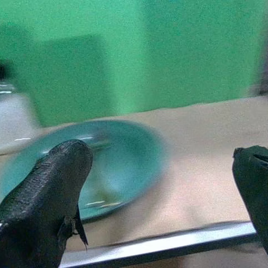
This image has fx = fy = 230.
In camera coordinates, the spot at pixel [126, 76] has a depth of 48.8cm.
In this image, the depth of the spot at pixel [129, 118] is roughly 50.7cm.
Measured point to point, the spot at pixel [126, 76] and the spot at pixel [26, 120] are 21.8cm apart.
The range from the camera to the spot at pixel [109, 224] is 26.4cm.
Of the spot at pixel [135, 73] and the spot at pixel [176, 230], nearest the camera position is the spot at pixel [176, 230].
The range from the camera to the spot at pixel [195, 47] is 46.9cm.
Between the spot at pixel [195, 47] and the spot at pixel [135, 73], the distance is 13.6cm.
